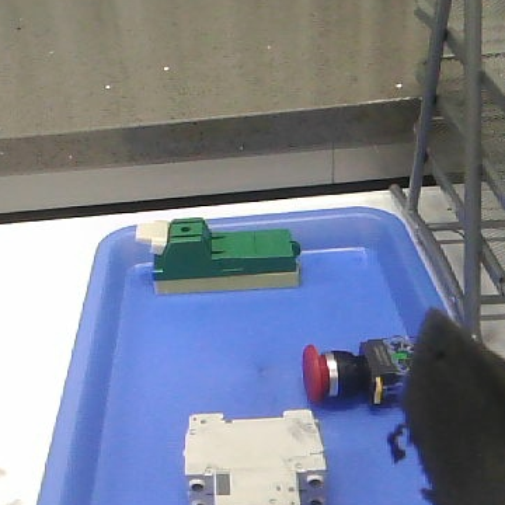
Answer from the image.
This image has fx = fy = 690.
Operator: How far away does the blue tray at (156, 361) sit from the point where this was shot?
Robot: ~49.8 centimeters
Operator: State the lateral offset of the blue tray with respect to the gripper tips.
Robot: 0.3 centimeters left
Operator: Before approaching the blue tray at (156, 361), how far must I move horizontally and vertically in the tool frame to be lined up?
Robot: 0.3 centimeters left / 20.2 centimeters down
